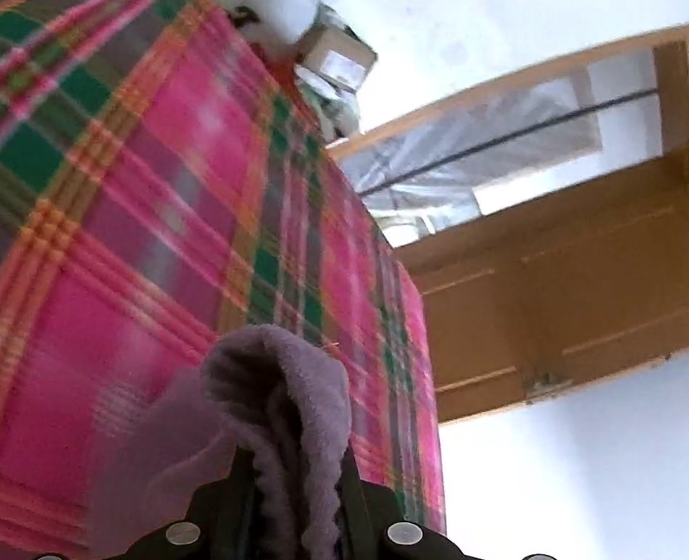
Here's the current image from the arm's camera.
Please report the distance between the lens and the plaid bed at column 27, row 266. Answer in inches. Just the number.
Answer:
7.0
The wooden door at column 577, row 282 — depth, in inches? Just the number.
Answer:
67.2
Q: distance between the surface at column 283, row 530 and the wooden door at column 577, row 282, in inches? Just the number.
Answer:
75.0
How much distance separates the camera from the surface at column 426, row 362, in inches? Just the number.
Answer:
31.2
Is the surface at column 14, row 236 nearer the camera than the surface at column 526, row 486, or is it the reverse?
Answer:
surface at column 14, row 236
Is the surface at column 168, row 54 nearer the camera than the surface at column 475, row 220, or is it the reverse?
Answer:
surface at column 168, row 54
